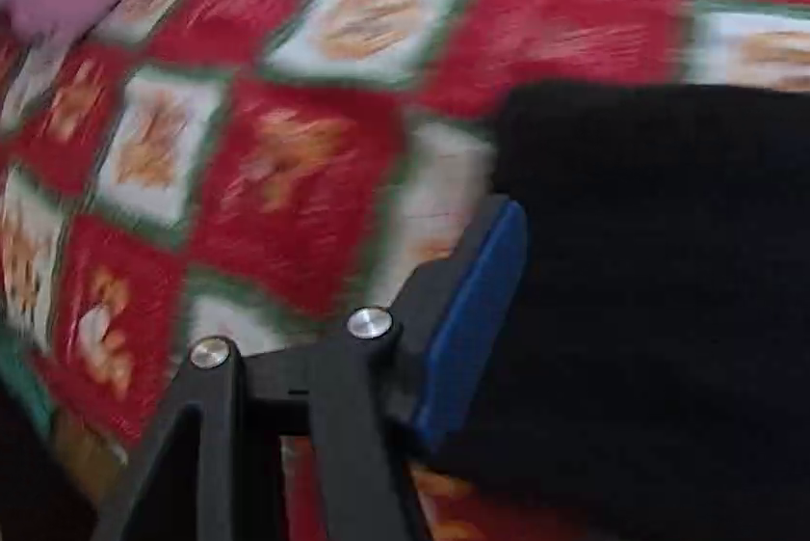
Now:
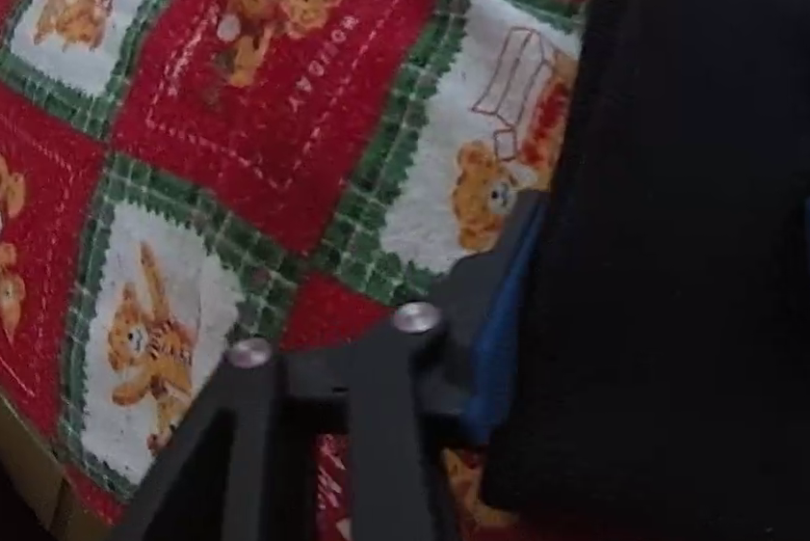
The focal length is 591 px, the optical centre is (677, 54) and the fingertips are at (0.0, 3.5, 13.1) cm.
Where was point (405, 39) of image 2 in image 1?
[385, 167]
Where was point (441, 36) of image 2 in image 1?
[409, 163]
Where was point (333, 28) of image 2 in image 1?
[335, 164]
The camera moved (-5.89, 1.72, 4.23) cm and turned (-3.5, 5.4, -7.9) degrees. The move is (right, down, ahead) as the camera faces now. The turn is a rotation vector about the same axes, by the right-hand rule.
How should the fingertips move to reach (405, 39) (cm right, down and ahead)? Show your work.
In image 1: (385, 167)
Lens distortion: too large to triangulate
Depth by eye ≈ 14.1 cm
Right of the camera ≈ -7.0 cm
Down from the camera ≈ -0.4 cm
From the fingertips = (right, down, depth) - fingertips = (-7.0, -0.4, 14.1) - (0.0, 3.5, 13.1) = (-7.0, -3.9, 1.0) cm
Would the fingertips close on that exact spot? no
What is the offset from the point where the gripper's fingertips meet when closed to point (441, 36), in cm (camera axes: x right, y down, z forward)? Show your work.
In image 1: (409, 163)
Lens distortion: too large to triangulate
Depth by eye ≈ 14.4 cm
Right of the camera ≈ -6.1 cm
Down from the camera ≈ -0.5 cm
From the fingertips = (right, down, depth) - fingertips = (-6.1, -0.5, 14.4) - (0.0, 3.5, 13.1) = (-6.1, -4.0, 1.3) cm
Would the fingertips close on that exact spot? no
